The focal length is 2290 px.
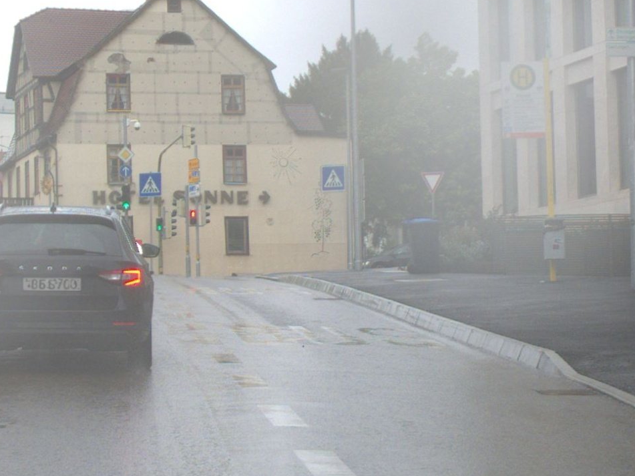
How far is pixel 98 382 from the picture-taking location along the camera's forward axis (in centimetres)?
1843

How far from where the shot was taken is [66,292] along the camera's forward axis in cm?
1897

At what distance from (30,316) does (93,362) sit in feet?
2.26

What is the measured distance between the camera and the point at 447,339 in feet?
85.4

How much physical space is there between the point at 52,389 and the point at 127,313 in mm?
1309

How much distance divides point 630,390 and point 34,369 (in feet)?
16.3

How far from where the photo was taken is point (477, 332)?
27.3 m

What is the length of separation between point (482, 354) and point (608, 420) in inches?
283

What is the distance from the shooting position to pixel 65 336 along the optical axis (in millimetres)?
19142

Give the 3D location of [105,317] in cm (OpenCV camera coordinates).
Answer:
(-176, 66, 1900)

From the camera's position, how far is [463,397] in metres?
18.0

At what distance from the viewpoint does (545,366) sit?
21.8 m

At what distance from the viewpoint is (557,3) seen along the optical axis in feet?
220

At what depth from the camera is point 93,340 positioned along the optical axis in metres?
19.2

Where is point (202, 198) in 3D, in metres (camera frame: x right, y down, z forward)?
(-3.98, -1.36, 79.08)

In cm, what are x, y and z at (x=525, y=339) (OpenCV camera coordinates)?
(216, 105, 2401)
